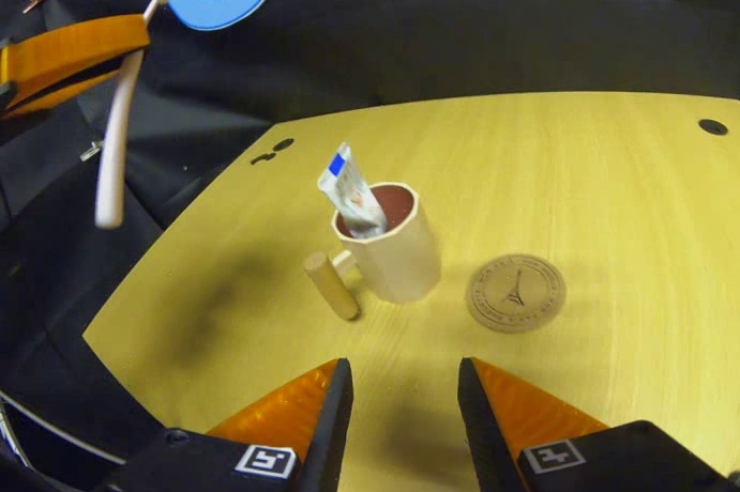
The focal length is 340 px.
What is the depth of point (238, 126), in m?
0.806
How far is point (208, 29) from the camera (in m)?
0.551
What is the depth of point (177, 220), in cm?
65.6
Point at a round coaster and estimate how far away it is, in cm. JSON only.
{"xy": [516, 290], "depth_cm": 28.7}
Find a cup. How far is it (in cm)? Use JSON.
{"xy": [397, 261], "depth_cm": 27.8}
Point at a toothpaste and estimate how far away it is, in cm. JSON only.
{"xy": [345, 188], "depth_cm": 24.6}
